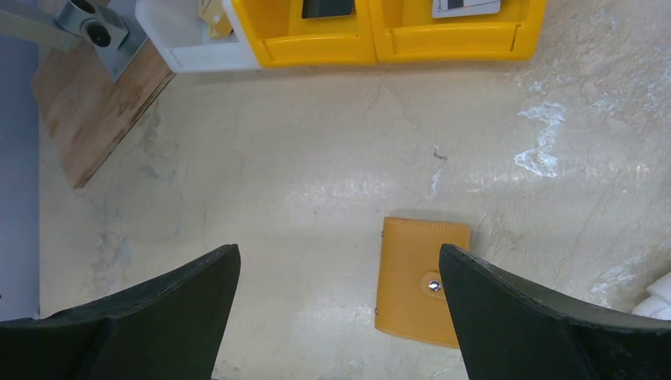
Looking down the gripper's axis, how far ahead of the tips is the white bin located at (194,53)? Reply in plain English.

In the gripper's forward direction, the gap from the tips to the white bin located at (194,53) measures 10.8 in.

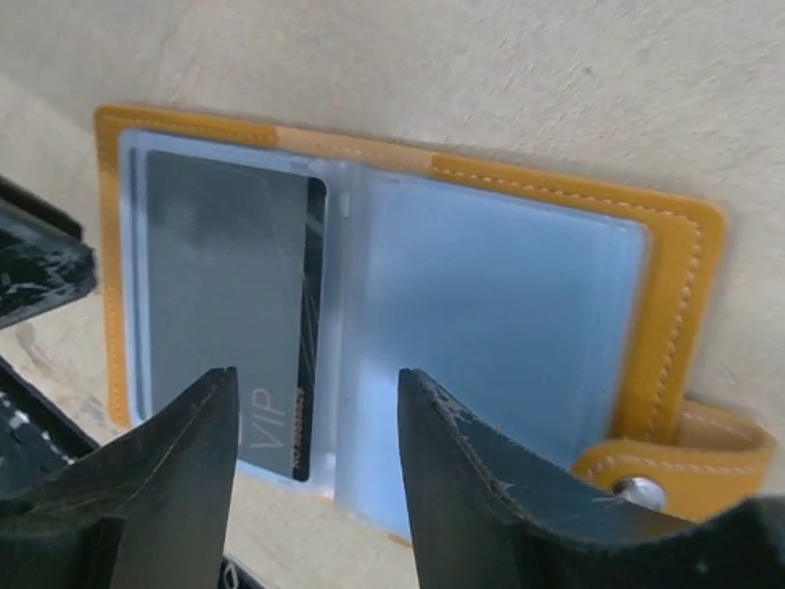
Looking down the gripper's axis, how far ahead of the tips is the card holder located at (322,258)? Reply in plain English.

In the gripper's forward direction, the gap from the tips to the card holder located at (322,258) measures 1.4 in.

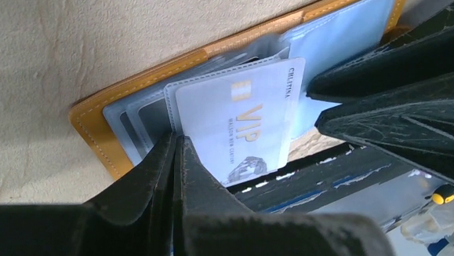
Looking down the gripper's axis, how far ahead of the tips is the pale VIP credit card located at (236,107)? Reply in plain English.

In the gripper's forward direction, the gap from the tips to the pale VIP credit card located at (236,107) measures 0.5 in.

